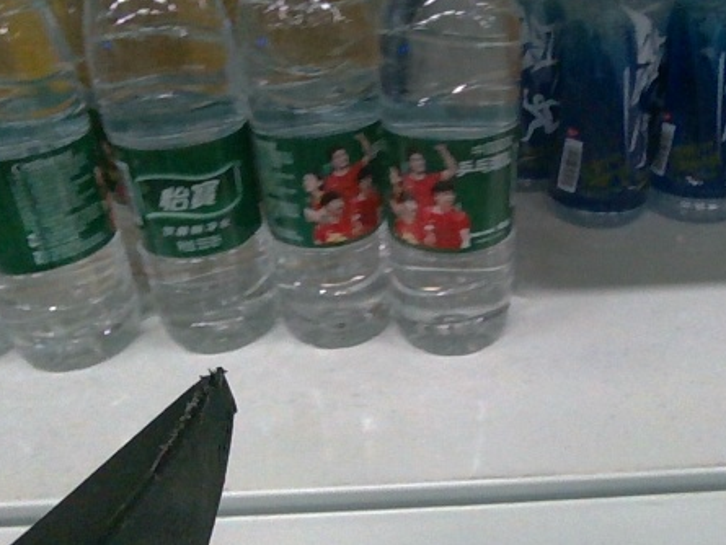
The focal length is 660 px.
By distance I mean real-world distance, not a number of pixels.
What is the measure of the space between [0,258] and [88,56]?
3.89 inches

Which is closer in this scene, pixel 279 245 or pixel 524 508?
pixel 524 508

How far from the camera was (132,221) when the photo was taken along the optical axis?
1.040 feet

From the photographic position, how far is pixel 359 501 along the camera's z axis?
27.0 cm

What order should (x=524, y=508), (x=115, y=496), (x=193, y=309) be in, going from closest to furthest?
(x=115, y=496)
(x=524, y=508)
(x=193, y=309)

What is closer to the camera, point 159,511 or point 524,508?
point 159,511

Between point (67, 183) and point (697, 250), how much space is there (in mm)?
359

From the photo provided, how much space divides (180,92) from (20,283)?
0.117m

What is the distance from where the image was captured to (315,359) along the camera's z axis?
341 millimetres

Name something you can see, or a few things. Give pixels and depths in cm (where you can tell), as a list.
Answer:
- water (451, 116)
- shelf (393, 500): 26.8 cm
- blue bottles (702, 77): 38.7 cm

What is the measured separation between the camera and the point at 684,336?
1.078 ft

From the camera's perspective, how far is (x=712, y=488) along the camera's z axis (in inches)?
10.09

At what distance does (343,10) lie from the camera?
0.268 meters

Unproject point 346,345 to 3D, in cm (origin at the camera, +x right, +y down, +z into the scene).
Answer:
(-0.8, 3.8, 34.5)

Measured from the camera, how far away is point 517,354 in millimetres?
329

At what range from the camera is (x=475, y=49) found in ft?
0.845

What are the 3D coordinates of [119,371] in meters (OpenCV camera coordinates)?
(-0.121, 0.050, 0.346)

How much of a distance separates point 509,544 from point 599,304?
0.154 metres
